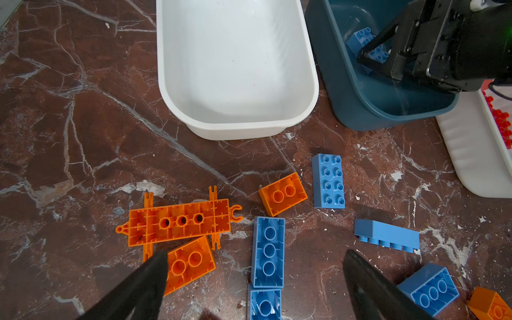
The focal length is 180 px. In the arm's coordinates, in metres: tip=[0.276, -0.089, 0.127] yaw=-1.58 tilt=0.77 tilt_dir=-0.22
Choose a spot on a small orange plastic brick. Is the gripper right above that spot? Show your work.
Small orange plastic brick: pixel (283, 194)
Spot straight below the gripper: (232, 237)
Gap right in the picture ≈ 0.056 m
Gap up in the picture ≈ 0.046 m
Picture right, in the arm's axes = (cos(yaw), sin(yaw)) = (cos(-1.58), sin(-1.58)) = (-0.009, -1.000)
Picture up, in the arm's axes = (-sin(yaw), cos(yaw)) = (1.000, -0.009)
Move = gap right × picture right + gap up × picture up = 0.056 × (-0.009, -1.000) + 0.046 × (1.000, -0.009) = (0.045, -0.056) m
Target = tip + move = (0.276, -0.089) + (0.045, -0.056) = (0.321, -0.145) m
Length of the move = √(0.045² + (-0.056)²) = 0.072 m
Lined up (within 0.02 m)? 0.072 ≥ 0.02, so no
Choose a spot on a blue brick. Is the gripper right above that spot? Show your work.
Blue brick: pixel (328, 174)
Spot straight below the gripper: (232, 237)
Gap right in the picture ≈ 0.114 m
Gap up in the picture ≈ 0.068 m
Picture right, in the arm's axes = (cos(yaw), sin(yaw)) = (cos(-1.58), sin(-1.58)) = (-0.009, -1.000)
Picture up, in the arm's axes = (-sin(yaw), cos(yaw)) = (1.000, -0.009)
Move = gap right × picture right + gap up × picture up = 0.114 × (-0.009, -1.000) + 0.068 × (1.000, -0.009) = (0.067, -0.115) m
Target = tip + move = (0.276, -0.089) + (0.067, -0.115) = (0.343, -0.204) m
Length of the move = √(0.067² + (-0.115)²) = 0.133 m
Lined up (within 0.02 m)? 0.133 ≥ 0.02, so no
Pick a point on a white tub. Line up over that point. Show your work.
White tub: pixel (239, 78)
Spot straight below the gripper: (232, 237)
Gap right in the picture ≈ 0.002 m
Gap up in the picture ≈ 0.196 m
Picture right, in the arm's axes = (cos(yaw), sin(yaw)) = (cos(-1.58), sin(-1.58)) = (-0.009, -1.000)
Picture up, in the arm's axes = (-sin(yaw), cos(yaw)) = (1.000, -0.009)
Move = gap right × picture right + gap up × picture up = 0.002 × (-0.009, -1.000) + 0.196 × (1.000, -0.009) = (0.196, -0.004) m
Target = tip + move = (0.276, -0.089) + (0.196, -0.004) = (0.472, -0.093) m
Length of the move = √(0.196² + (-0.004)²) = 0.196 m
Lined up before the move (within 0.02 m)? 0.196 ≥ 0.02, so no
